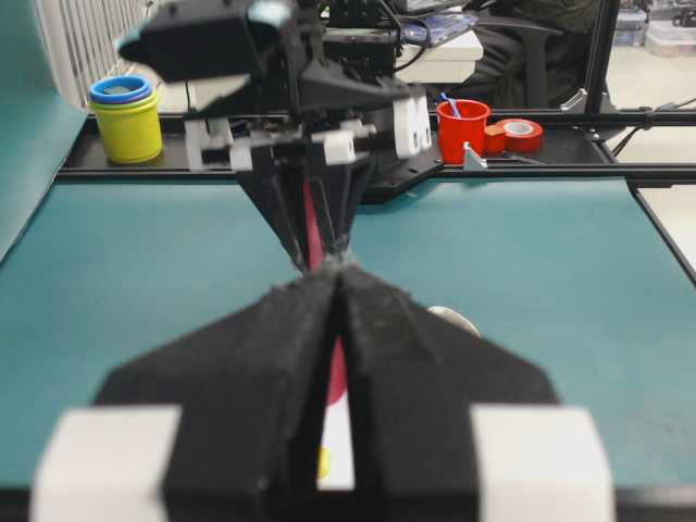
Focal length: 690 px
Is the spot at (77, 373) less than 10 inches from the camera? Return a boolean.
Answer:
False
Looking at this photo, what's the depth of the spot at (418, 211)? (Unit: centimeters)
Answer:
74.1 centimeters
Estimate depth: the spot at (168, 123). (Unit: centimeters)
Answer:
92.2 centimeters
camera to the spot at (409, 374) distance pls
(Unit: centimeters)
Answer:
6.7 centimeters
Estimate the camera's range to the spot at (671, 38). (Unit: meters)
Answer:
3.560 meters
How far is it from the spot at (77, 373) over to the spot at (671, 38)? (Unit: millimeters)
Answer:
3790 millimeters
